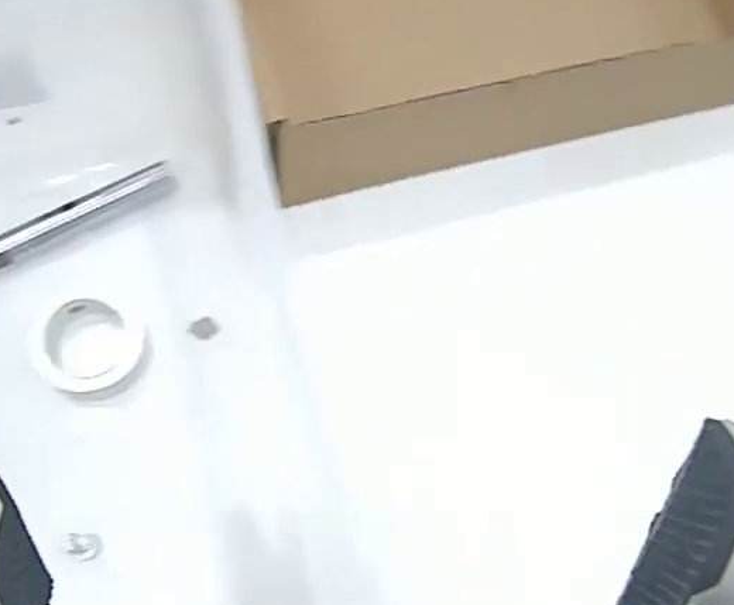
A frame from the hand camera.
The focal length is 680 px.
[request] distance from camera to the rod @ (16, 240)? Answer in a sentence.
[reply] In camera coordinates, the rod @ (16, 240) has a depth of 31.9 cm.
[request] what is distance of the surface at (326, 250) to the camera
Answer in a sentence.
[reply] From the look of it, the surface at (326, 250) is 33.9 cm from the camera.
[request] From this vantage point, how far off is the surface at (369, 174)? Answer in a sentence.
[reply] The estimated depth of the surface at (369, 174) from the camera is 33.9 cm.
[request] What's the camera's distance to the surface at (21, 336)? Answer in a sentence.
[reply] Along the camera's viewing axis, the surface at (21, 336) is 30.9 cm out.
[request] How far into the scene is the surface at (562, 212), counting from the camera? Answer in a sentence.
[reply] In camera coordinates, the surface at (562, 212) has a depth of 36.3 cm.
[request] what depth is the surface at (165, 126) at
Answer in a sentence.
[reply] The photo places the surface at (165, 126) at a depth of 34.2 cm.
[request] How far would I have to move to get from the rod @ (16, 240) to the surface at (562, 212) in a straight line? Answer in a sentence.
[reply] Taking depth into account, the rod @ (16, 240) and the surface at (562, 212) are 26.7 cm apart.
